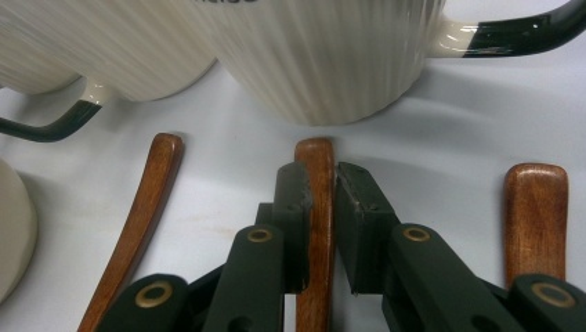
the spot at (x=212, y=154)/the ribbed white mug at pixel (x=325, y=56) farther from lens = The spot at (x=212, y=154)
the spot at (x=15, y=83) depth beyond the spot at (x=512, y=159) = 7.1 centimetres
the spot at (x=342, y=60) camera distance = 8.0 centimetres
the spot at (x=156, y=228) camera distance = 13.4 centimetres
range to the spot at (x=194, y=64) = 14.0 centimetres
